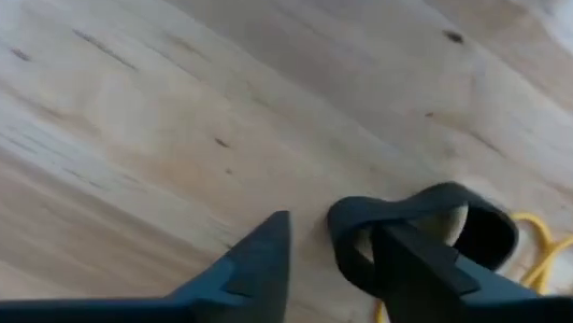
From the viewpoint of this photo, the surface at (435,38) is 11 cm away.
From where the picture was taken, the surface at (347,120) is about 11 cm away.
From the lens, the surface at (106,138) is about 10 cm away.
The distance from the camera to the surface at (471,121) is 11 cm.
